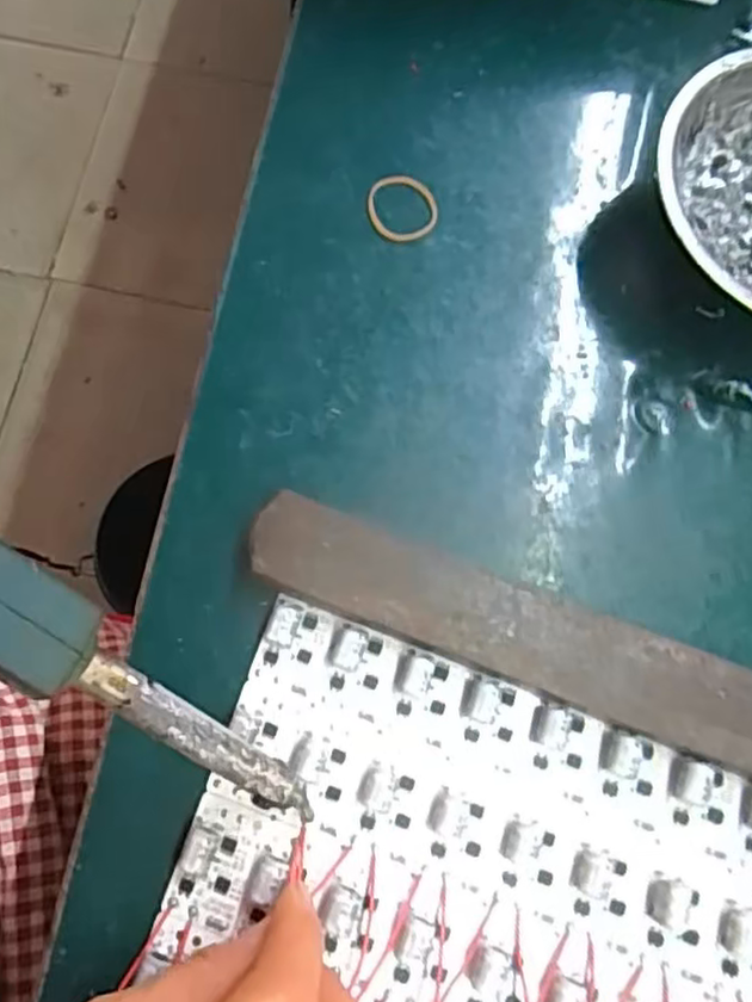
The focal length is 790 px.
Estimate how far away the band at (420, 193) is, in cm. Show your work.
Edges: (364, 209), (439, 209)
Real span ≈ 3.2 cm
Apparent span = 439 − 364 = 75 px
Distance = focal length × real span / apparent span = 790 × 3.2 / 75 = 33.7 cm
